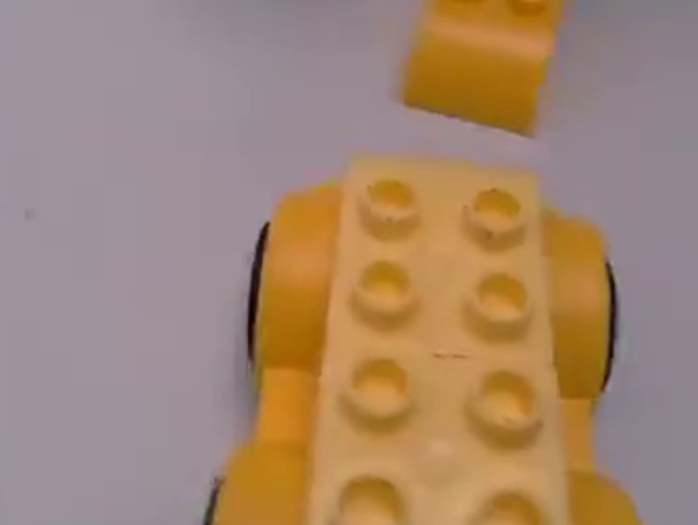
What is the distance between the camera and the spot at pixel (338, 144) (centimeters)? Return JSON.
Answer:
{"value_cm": 19.2}
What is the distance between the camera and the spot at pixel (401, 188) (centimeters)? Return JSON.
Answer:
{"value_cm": 13.0}
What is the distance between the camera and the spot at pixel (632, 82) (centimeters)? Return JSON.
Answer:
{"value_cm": 21.1}
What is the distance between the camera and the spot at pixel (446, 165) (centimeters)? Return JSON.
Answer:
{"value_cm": 13.5}
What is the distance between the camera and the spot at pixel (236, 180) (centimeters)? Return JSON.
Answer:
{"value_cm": 18.4}
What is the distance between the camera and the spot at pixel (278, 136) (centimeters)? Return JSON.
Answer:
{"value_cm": 19.3}
